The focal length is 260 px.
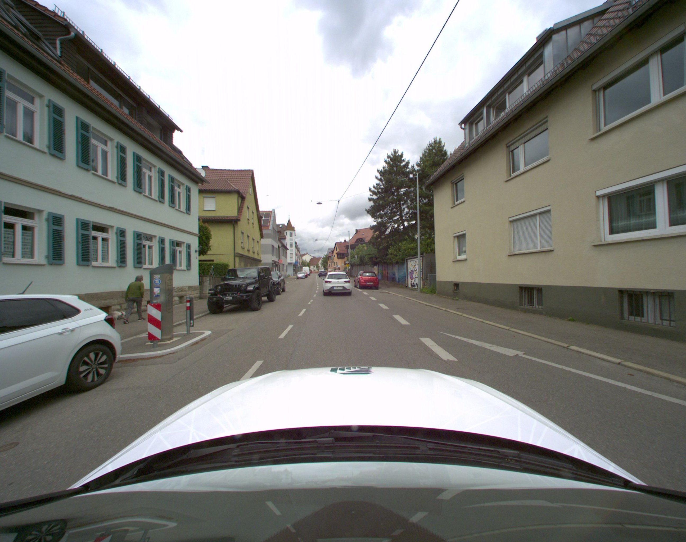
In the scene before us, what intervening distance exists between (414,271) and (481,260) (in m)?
8.19

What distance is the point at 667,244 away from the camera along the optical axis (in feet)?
17.9

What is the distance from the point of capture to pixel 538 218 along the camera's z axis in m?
8.69

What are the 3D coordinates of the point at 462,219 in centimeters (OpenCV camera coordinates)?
(575, -248, 1291)

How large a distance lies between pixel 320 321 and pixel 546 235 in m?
7.84

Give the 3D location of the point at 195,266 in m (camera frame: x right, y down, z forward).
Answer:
(-8.58, -0.17, 14.42)

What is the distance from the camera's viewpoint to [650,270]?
18.9 feet

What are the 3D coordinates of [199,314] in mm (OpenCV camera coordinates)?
(-5787, 1737, 9995)

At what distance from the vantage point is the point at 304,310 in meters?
10.1

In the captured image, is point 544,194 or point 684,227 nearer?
point 684,227

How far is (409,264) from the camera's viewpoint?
68.1 feet

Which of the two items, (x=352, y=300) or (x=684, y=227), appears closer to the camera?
(x=684, y=227)

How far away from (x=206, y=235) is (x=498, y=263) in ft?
54.5

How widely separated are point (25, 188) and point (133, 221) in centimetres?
355

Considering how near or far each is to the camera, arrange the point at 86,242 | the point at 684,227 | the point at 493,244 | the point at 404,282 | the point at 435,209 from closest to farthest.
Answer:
the point at 684,227 → the point at 86,242 → the point at 493,244 → the point at 435,209 → the point at 404,282

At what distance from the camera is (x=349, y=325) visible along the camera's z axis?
23.8ft

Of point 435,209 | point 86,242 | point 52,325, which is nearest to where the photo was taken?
point 52,325

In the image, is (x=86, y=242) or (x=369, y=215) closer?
(x=86, y=242)

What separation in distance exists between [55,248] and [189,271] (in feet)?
22.5

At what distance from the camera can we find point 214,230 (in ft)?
72.2

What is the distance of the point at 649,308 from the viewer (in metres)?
5.87

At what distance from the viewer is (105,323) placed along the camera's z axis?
13.0 feet

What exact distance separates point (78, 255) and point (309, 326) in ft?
24.1
